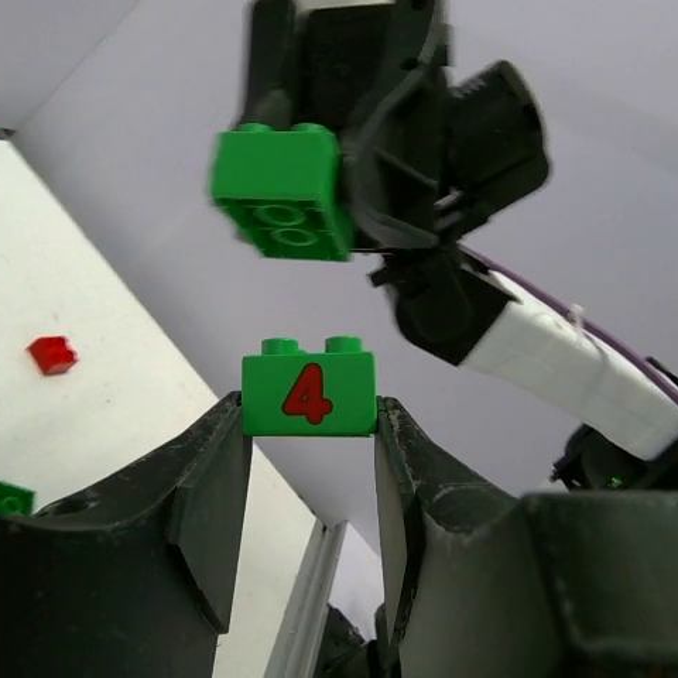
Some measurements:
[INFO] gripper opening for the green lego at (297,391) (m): 0.02
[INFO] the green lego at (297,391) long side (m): 0.03
